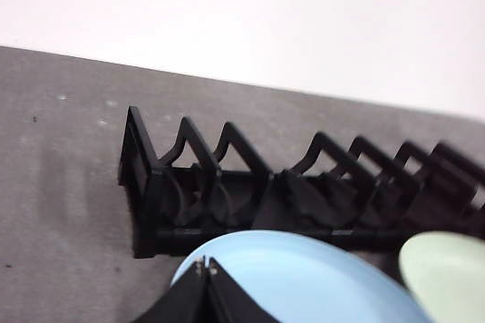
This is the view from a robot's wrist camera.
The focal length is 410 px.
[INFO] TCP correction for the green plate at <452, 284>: Right by 235 mm, down by 151 mm
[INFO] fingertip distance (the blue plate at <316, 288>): 234 mm
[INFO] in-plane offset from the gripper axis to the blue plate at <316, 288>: Right by 92 mm, down by 124 mm
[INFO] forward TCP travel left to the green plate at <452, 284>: 222 mm
